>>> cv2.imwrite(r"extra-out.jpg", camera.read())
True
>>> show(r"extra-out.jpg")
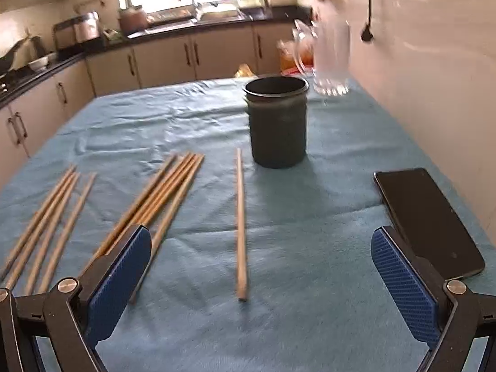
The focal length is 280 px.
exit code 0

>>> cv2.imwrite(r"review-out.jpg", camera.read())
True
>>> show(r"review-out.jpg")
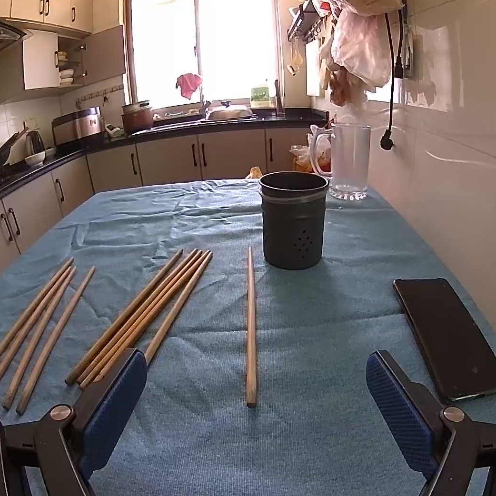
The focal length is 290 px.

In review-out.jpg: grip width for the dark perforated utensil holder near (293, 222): 7.2 cm.
